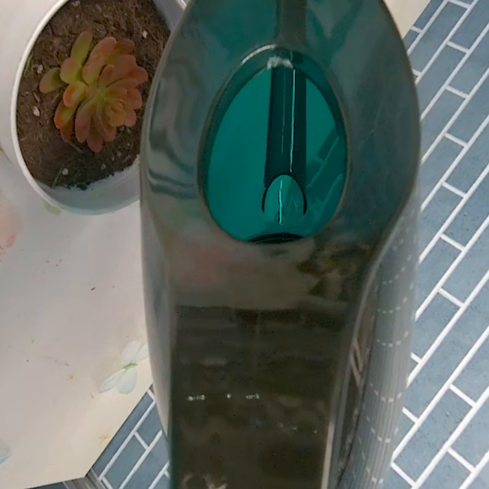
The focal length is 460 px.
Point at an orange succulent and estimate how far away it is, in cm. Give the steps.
Position in the image: (101, 75)
Edge pixels: (54, 119), (135, 58)
Apparent size = √((135 − 54)² + (119 − 58)²) = 101 px
Real size ≈ 5.8 cm
Distance = focal length × real size / apparent size = 460 × 5.8 / 101 = 26.4 cm
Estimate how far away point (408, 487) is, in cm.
60.4
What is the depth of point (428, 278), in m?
0.66
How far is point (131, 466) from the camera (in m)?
0.76
